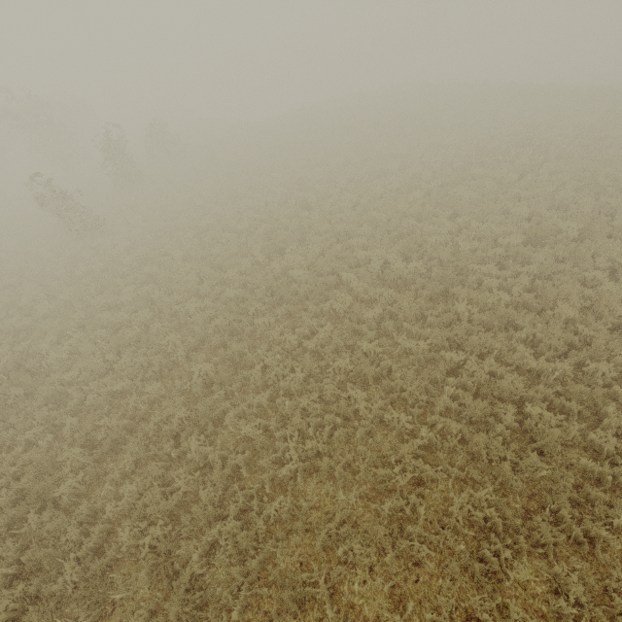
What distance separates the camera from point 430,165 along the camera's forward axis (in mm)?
15555

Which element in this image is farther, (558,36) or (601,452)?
(558,36)

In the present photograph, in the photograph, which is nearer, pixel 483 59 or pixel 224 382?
pixel 224 382

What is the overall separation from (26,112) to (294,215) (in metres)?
26.7

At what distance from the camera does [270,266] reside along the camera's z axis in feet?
39.1

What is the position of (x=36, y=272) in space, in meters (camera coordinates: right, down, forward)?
(-13.19, -1.84, 14.95)

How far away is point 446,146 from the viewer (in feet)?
58.6

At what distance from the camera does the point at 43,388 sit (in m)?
8.60

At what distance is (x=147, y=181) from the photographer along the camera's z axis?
74.1ft

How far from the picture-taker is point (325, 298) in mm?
10289

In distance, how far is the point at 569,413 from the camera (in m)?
6.38

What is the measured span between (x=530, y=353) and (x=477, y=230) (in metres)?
5.27

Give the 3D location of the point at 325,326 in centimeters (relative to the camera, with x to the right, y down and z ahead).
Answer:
(42, 45, 927)

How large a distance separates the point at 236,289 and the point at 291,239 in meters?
3.33

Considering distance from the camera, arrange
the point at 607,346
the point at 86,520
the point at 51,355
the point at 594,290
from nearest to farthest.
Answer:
the point at 86,520 < the point at 607,346 < the point at 594,290 < the point at 51,355

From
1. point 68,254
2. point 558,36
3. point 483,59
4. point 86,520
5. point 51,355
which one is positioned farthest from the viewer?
point 558,36

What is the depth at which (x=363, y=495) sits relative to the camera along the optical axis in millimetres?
5891

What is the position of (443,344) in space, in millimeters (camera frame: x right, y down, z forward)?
(3389, 857, 7945)

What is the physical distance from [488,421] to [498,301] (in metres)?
3.46

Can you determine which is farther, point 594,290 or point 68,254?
point 68,254
